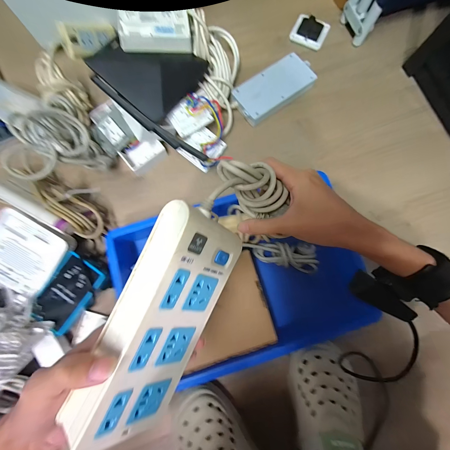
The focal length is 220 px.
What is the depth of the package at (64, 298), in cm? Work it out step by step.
Endpoints: (96, 267), (53, 331)
True size: about 14.7 cm
Apparent size = sqrt((96 - 53)^2 + (331 - 267)^2) = 77 px
Depth = focal length * true size / apparent size = 220 * 14.7 / 77 = 42.0 cm
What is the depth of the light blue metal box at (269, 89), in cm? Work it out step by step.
Endpoints: (239, 111), (308, 63)
True size: about 20.1 cm
Apparent size = sqrt((308 - 239)^2 + (111 - 63)^2) = 84 px
Depth = focal length * true size / apparent size = 220 * 20.1 / 84 = 52.6 cm
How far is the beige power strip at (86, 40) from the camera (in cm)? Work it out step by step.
Endpoints: (58, 33), (116, 34)
True size: about 12.7 cm
Apparent size = sqrt((116 - 58)^2 + (34 - 33)^2) = 58 px
Depth = focal length * true size / apparent size = 220 * 12.7 / 58 = 48.2 cm
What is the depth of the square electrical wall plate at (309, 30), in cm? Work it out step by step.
Endpoints: (294, 25), (324, 40)
True size: about 8.9 cm
Apparent size = sqrt((324 - 294)^2 + (40 - 25)^2) = 34 px
Depth = focal length * true size / apparent size = 220 * 8.9 / 34 = 57.6 cm
